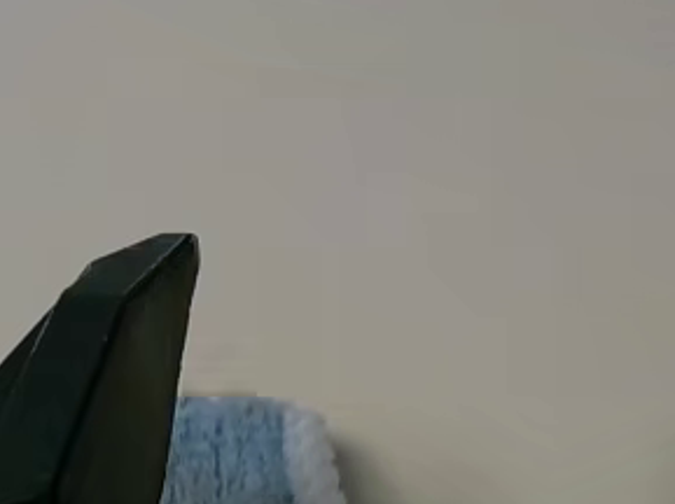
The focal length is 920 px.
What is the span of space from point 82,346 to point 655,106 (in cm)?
23.9

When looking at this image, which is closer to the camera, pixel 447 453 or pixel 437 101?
pixel 447 453

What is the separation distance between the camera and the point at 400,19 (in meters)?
0.310

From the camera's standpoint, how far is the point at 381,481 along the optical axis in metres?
0.202

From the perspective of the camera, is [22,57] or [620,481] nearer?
[620,481]

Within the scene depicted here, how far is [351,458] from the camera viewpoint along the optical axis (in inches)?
8.11

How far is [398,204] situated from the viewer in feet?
0.851

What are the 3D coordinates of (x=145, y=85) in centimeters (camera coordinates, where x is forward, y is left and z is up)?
(28.6, 5.9, 5.2)

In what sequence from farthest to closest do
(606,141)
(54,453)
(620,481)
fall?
(606,141) > (620,481) > (54,453)

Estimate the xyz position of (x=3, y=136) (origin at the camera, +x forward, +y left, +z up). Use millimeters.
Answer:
(270, 96, 34)

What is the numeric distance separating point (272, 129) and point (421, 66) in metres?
0.056

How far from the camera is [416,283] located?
241 mm

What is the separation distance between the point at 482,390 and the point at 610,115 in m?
0.113

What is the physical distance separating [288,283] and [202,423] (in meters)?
0.075

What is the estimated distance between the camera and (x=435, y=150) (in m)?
0.273

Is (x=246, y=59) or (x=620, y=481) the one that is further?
(x=246, y=59)

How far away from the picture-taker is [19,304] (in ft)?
0.760

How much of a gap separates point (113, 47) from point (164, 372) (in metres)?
0.210

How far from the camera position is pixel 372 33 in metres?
0.305

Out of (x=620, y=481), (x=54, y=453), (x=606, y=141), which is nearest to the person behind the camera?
(x=54, y=453)

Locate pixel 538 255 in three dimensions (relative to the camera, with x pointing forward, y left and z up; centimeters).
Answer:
(24.8, -5.5, -0.1)

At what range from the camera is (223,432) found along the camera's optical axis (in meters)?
0.169

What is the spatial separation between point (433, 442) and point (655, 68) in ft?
0.526
